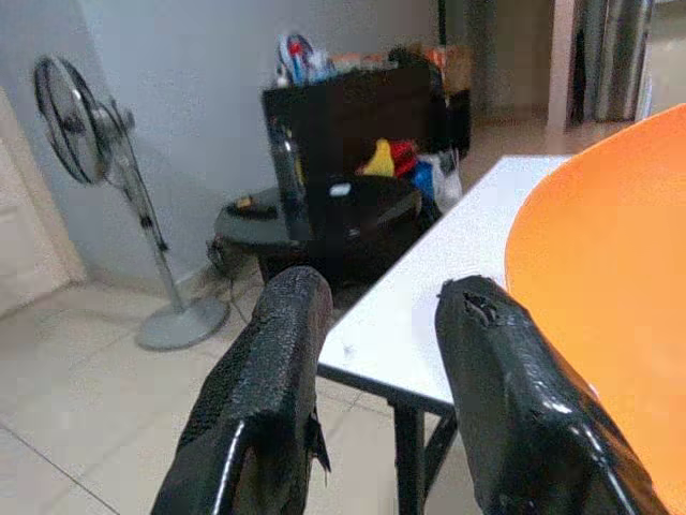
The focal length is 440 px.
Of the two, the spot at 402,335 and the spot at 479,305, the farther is the spot at 402,335.
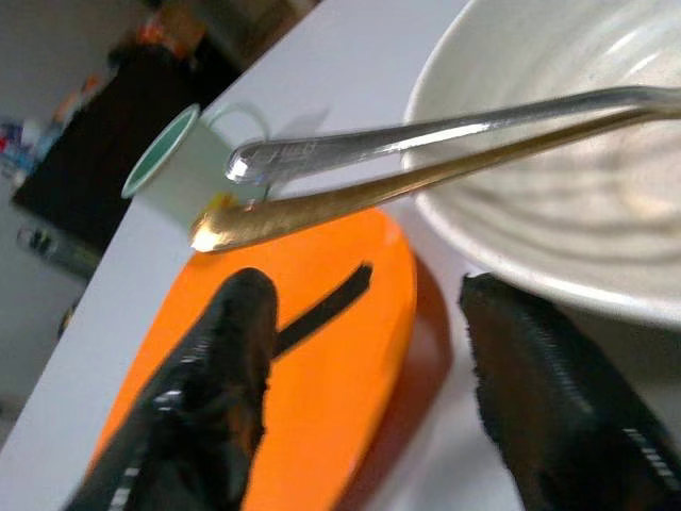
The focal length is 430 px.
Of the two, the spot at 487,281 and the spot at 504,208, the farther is the spot at 504,208.
